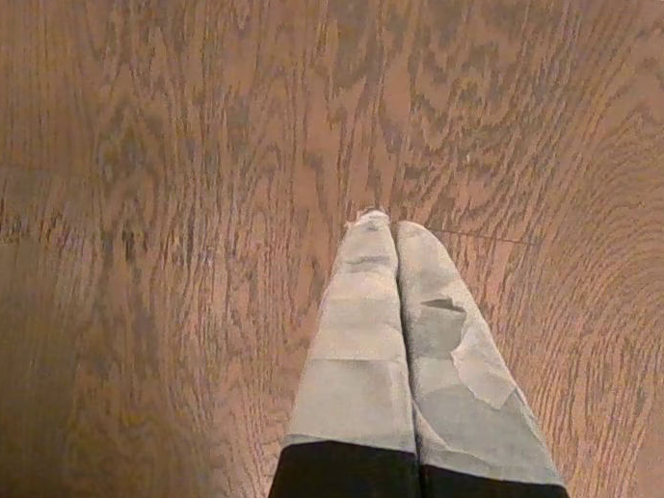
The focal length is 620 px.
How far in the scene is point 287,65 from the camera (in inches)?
20.11

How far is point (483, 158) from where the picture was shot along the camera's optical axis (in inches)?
20.57

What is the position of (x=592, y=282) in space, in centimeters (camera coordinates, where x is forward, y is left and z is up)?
(53.7, -22.6, -2.9)

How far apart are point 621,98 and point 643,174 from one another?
2.64 inches

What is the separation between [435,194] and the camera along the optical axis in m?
0.52

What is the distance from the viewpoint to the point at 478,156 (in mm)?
522

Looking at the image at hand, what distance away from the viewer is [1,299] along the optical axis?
52.3 cm

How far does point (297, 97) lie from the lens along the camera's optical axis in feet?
1.68

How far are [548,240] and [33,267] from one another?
438 mm

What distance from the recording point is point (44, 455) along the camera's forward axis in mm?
537

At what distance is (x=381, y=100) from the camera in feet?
1.69

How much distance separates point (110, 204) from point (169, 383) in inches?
6.31

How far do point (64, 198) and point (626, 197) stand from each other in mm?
475

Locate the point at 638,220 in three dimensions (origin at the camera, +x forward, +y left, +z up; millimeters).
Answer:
(532, -263, 25)

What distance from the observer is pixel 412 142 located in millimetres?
519

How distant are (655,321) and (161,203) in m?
0.44

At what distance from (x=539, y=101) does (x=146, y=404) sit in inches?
16.58

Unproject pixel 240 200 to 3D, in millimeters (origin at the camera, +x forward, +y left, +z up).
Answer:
(520, 76, 40)

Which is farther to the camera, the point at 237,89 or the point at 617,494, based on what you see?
the point at 617,494
